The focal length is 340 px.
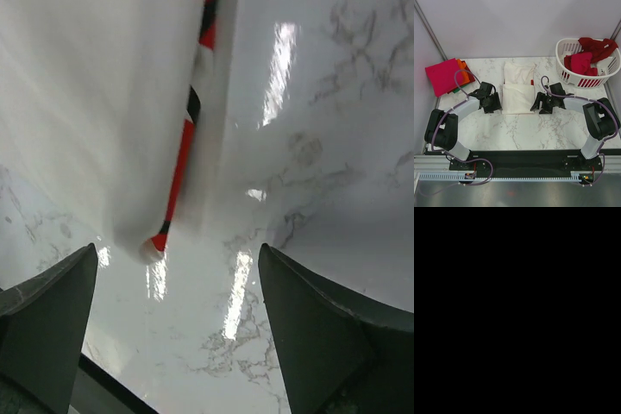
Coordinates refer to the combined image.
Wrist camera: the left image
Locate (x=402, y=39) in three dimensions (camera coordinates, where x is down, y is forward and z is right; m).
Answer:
(-0.048, 0.100, 0.056)

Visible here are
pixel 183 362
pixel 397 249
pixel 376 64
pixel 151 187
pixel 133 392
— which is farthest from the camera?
pixel 133 392

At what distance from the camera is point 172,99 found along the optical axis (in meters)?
0.13

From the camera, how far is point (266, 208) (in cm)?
14.9

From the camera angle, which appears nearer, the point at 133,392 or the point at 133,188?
the point at 133,188

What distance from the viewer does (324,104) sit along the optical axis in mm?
119

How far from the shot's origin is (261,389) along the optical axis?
206 mm

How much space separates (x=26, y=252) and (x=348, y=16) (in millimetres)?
316

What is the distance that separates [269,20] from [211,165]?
0.06 meters

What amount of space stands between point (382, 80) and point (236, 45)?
0.167 feet

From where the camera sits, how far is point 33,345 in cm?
8.3

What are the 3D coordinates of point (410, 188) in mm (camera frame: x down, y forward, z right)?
(-6, 116, 67)

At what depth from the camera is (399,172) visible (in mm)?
116

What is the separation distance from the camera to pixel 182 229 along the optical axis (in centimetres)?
18.2

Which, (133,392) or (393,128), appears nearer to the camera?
(393,128)

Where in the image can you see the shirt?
[72, 104]

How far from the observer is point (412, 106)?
10.6cm

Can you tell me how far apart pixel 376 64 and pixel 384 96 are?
0.033 ft
